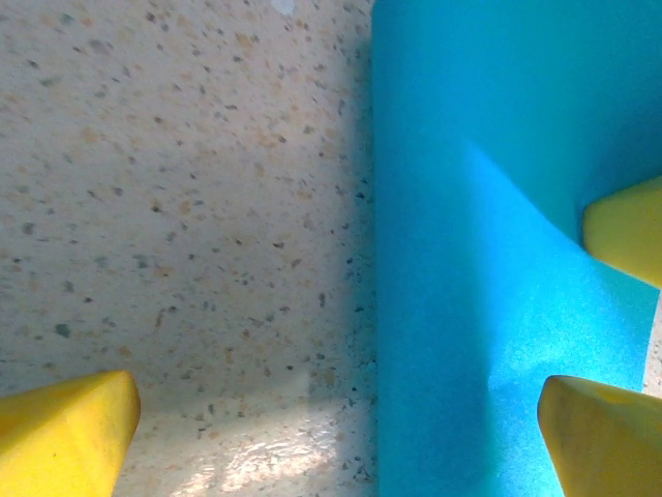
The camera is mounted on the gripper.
<question>Depth reading at pixel (612, 437)? Answer in a sentence.</question>
<answer>It's about 70 mm away.</answer>
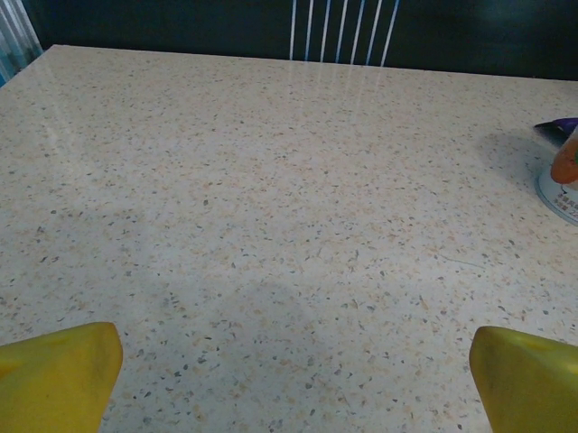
<question>Depth reading at pixel (562, 224)? Answer in a sentence.</question>
<answer>It's about 255 mm away.</answer>
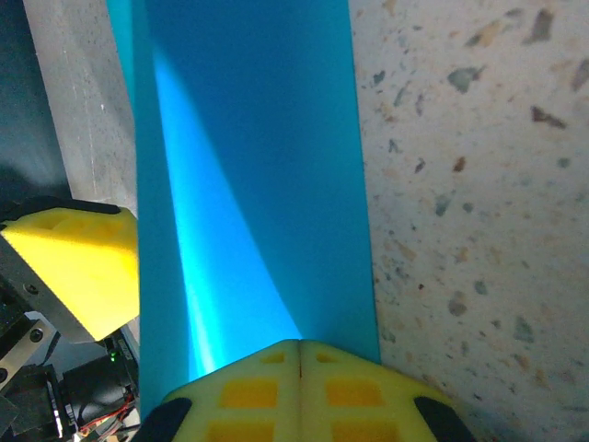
<question>Depth reading at pixel (202, 51)? Answer in a sentence.</question>
<answer>It's about 90 mm away.</answer>
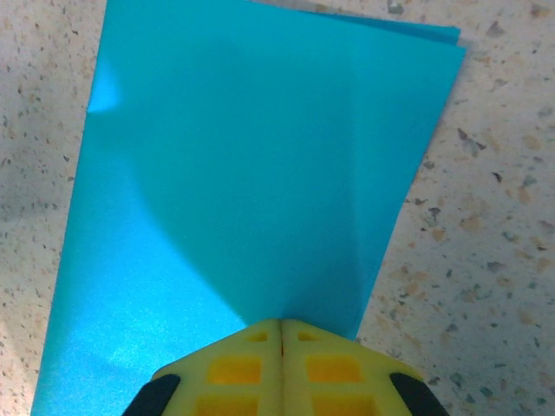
<question>Depth reading at pixel (103, 150)? Answer in a sentence.</question>
<answer>It's about 115 mm away.</answer>
